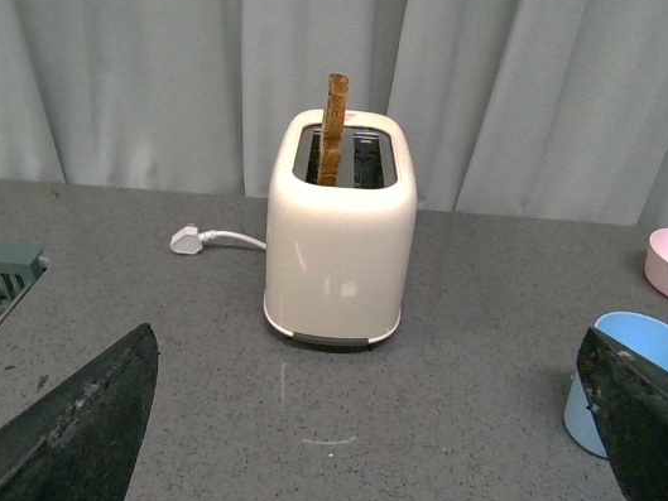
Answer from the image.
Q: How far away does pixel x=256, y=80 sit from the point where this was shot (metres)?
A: 0.645
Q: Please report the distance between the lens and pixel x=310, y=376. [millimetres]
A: 457
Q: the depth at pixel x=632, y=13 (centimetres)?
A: 58.0
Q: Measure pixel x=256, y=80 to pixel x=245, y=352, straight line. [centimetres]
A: 35.9
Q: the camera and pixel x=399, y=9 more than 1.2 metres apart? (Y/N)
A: N.
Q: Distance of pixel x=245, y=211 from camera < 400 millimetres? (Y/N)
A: N.
